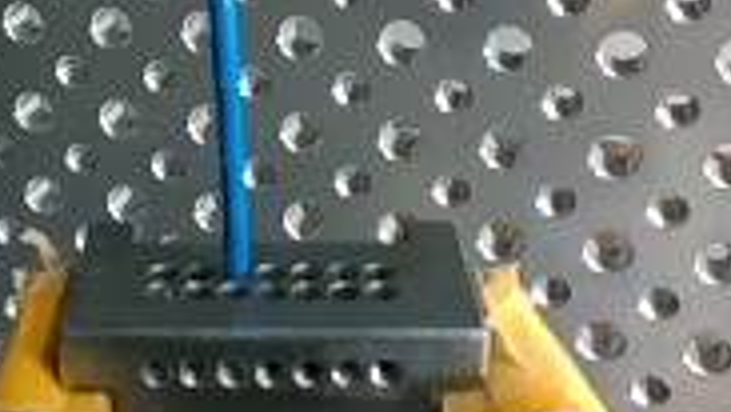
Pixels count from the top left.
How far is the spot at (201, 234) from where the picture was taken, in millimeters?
257mm
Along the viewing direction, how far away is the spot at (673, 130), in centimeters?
22.5cm
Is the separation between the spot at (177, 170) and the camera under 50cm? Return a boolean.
true
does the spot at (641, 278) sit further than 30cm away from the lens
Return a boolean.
false
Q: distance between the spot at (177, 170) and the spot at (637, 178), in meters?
0.093m
